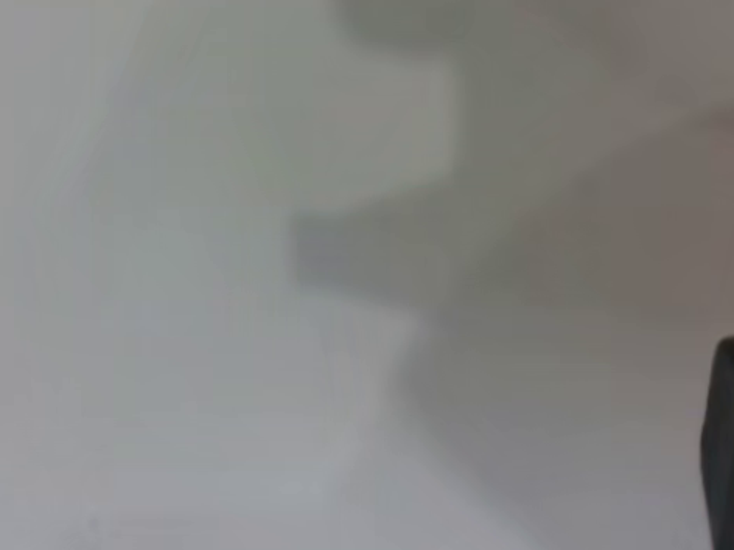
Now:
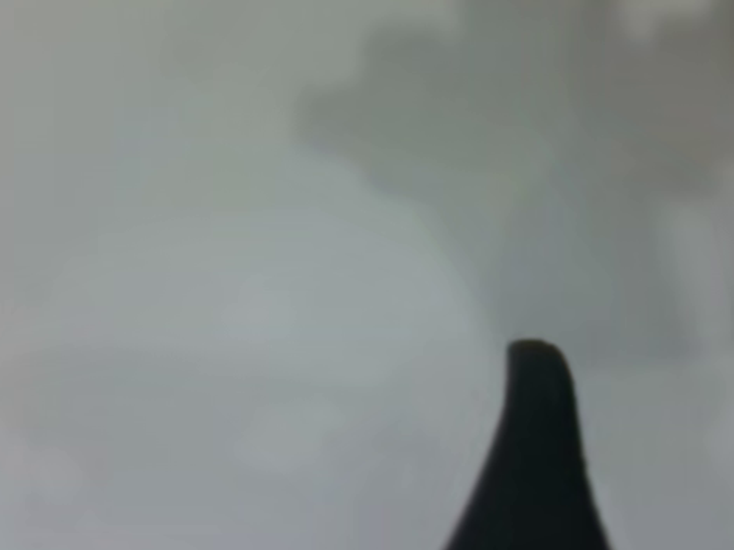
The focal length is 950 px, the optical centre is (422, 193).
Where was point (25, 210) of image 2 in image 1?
[157, 423]
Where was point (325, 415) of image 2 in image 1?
out of view
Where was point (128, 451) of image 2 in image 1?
out of view
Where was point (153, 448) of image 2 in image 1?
out of view
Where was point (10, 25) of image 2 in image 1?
[136, 232]
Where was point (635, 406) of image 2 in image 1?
out of view
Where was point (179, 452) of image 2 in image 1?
out of view
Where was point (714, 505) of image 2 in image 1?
out of view
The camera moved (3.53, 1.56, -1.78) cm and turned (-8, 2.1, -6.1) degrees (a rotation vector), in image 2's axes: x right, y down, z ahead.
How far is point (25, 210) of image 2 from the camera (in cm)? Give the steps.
Same point in image 1: (157, 423)
Lens distortion: small
Without the rotation = (157, 423) rotated by (8, -2.1, 6.1) degrees = (109, 258)
Shift in x = 109 − 25 = 84 px
Pixels from centre = 109 − 422 = -313 px
Depth = (focal length × move right − pixels from centre × move ahead) / shift = (950 × 3.53 − (-313) × (-1.78)) / 84 = (3353.5 − 557.14) / 84 = 2796.36 / 84 = 33.3 cm
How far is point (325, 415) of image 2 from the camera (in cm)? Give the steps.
Same point in image 1: out of view, so can't triangulate
Depth by eye ≈ 35.9 cm
